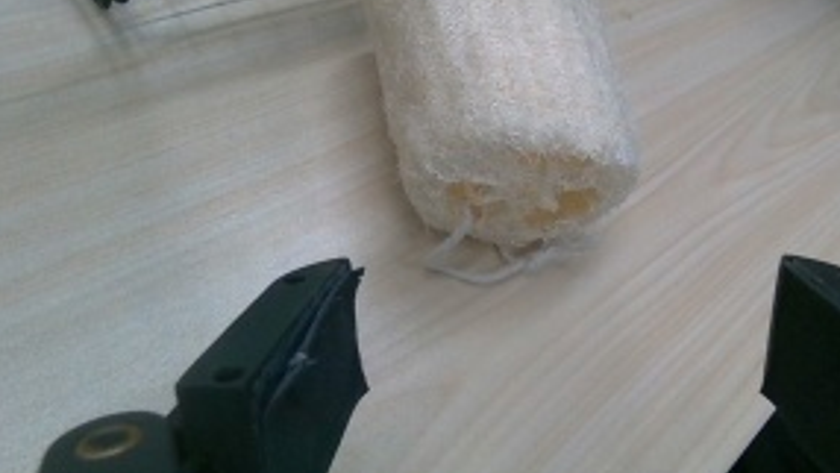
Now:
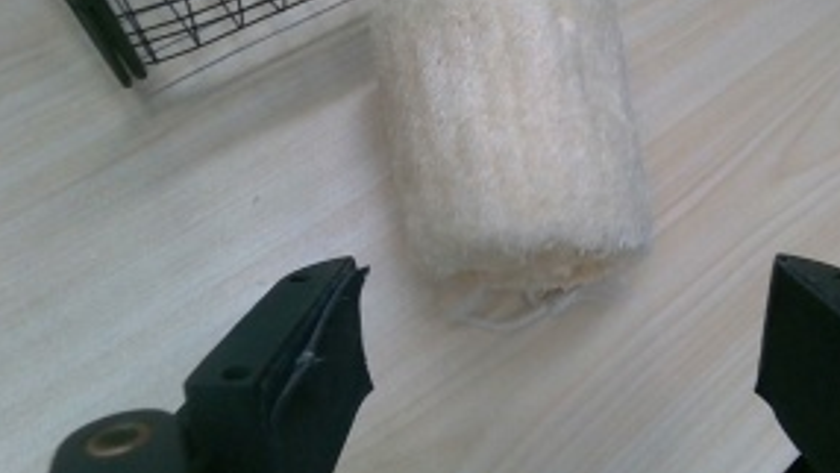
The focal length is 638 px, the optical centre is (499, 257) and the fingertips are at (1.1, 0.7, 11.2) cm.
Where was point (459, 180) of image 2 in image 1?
[469, 82]
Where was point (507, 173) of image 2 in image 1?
[517, 75]
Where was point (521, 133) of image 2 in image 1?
[528, 45]
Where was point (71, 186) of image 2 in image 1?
[26, 98]
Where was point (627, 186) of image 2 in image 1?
[619, 109]
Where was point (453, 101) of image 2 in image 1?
[462, 19]
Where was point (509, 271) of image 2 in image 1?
[501, 196]
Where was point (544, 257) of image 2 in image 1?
[546, 165]
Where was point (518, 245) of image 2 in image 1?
[527, 141]
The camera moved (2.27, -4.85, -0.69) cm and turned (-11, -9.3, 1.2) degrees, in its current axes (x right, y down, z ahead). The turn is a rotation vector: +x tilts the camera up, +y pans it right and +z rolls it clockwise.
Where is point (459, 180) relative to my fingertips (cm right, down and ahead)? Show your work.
In image 1: (469, 82)
Lens distortion: small
With the camera's turn undone = (469, 82) rotated by (11, 9.3, -1.2) degrees = (570, -61)
Shift in y = -61 - 180 = -241 px
Pixels from centre = -61 - 257 = -318 px
Depth = (focal length * move down - pixels from centre * move ahead) / shift = (638 * (-4.85) - (-318) * (-0.69)) / (-241) = (-3094.3 - 219.42) / (-241) = -3313.72 / (-241) = 13.7 cm
Right of the camera = (x - centre x) * depth / focal length = (459 - 499) * 13.7 / 638 = -0.9 cm
Down from the camera = (y - centre y) * depth / focal length = (180 - 257) * 13.7 / 638 = -1.7 cm
Offset = (right, down, depth) - fingertips = (-0.9, -1.7, 13.7) - (1.1, 0.7, 11.2) = (-2.0, -2.4, 2.5) cm
If I closed now, would that point be between the fingertips? no
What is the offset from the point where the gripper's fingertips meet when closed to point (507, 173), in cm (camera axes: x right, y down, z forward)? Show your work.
In image 1: (517, 75)
Lens distortion: small
With the camera's turn undone = (517, 75) rotated by (11, 9.3, -1.2) degrees = (622, -74)
Shift in y = -74 - 173 = -247 px
Pixels from centre = -74 - 257 = -331 px
Depth = (focal length * move down - pixels from centre * move ahead) / shift = (638 * (-4.85) - (-331) * (-0.69)) / (-247) = (-3094.3 - 228.39) / (-247) = -3322.69 / (-247) = 13.5 cm
Right of the camera = (x - centre x) * depth / focal length = (507 - 499) * 13.5 / 638 = 0.2 cm
Down from the camera = (y - centre y) * depth / focal length = (173 - 257) * 13.5 / 638 = -1.8 cm
Offset = (right, down, depth) - fingertips = (0.2, -1.8, 13.5) - (1.1, 0.7, 11.2) = (-0.9, -2.5, 2.3) cm
If I closed now, would that point be between the fingertips? no
